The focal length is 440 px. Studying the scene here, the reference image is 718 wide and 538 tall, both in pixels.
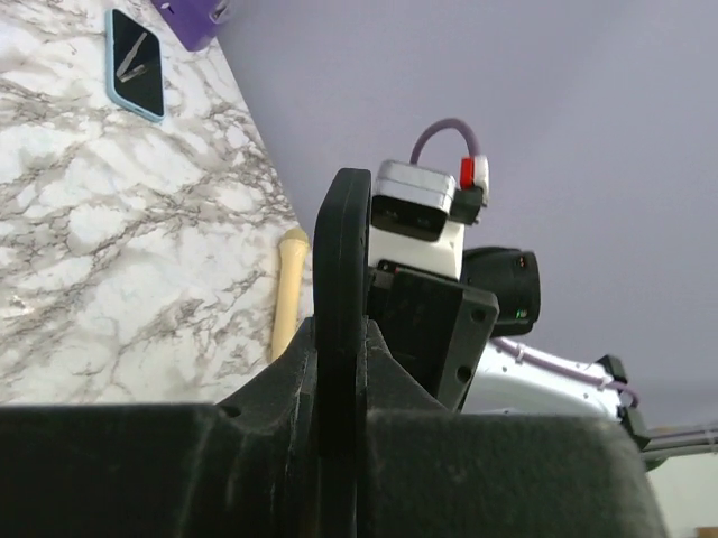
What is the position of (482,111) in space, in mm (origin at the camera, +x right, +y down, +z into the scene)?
(193, -260, 696)

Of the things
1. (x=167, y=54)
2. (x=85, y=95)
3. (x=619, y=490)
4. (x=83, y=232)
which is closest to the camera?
(x=619, y=490)

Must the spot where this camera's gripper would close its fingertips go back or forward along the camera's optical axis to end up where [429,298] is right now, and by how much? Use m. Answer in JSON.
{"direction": "forward", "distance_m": 0.102}

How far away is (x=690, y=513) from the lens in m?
2.237

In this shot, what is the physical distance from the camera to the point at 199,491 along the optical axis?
0.031m

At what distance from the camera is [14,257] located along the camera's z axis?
0.396 m

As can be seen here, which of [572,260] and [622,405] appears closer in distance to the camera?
[622,405]

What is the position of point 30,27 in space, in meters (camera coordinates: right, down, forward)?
(-0.366, -0.273, 0.481)

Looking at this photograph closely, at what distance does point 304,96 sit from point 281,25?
0.128 metres

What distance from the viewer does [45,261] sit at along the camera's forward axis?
0.417 m

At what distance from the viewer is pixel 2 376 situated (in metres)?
0.361

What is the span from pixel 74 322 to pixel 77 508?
1.551 ft

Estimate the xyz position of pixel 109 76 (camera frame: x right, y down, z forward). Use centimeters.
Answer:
(-31.7, -24.8, 54.5)

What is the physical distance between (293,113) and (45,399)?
2.010 ft

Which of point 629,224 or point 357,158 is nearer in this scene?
point 629,224

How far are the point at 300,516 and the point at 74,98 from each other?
58.9 cm

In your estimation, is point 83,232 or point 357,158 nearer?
point 83,232

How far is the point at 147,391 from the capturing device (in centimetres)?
46.6

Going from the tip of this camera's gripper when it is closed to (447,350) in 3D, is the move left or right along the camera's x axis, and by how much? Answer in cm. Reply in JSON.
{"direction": "right", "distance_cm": 5.3}

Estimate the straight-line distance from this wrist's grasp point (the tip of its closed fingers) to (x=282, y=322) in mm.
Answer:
531

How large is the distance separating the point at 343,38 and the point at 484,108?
0.876 ft

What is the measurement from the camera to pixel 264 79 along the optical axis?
32.04 inches

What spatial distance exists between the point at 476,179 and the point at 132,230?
43.2 centimetres

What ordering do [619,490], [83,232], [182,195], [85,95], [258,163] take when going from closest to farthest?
[619,490]
[83,232]
[85,95]
[182,195]
[258,163]

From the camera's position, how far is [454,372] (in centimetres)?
24.0

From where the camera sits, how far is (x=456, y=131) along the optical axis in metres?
0.723

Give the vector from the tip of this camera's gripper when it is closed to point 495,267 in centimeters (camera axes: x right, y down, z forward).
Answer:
(10.6, -2.4, 17.9)
